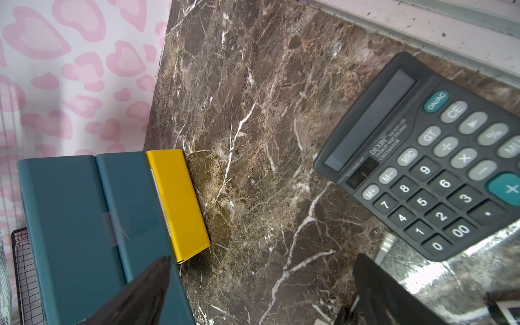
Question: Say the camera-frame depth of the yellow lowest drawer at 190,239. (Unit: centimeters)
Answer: 33.3 centimeters

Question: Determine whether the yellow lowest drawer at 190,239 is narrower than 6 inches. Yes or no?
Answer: Yes

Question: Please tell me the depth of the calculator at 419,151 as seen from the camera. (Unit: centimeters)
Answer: 16.0 centimeters

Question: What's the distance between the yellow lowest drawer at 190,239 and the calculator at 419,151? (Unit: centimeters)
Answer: 34.7 centimeters

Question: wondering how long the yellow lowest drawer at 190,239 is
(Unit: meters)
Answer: 0.201 meters

